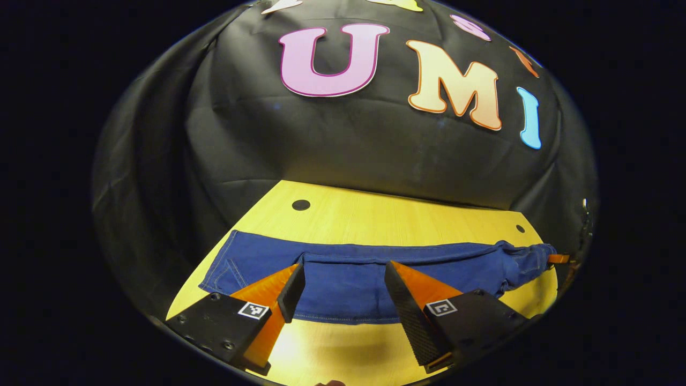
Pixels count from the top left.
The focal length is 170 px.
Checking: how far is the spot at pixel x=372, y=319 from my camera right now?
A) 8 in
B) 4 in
A
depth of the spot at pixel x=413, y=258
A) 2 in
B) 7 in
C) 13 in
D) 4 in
C
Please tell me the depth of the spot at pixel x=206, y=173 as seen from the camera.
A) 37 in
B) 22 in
B
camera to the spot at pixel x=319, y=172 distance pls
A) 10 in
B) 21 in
B
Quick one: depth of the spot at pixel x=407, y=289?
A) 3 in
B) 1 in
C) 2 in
A
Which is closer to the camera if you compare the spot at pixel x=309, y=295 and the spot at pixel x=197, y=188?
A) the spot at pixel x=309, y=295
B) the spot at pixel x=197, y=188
A
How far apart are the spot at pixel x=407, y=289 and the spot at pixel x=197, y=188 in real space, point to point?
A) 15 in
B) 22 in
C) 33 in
C
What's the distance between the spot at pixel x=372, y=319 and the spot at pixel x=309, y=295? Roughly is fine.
5 in.
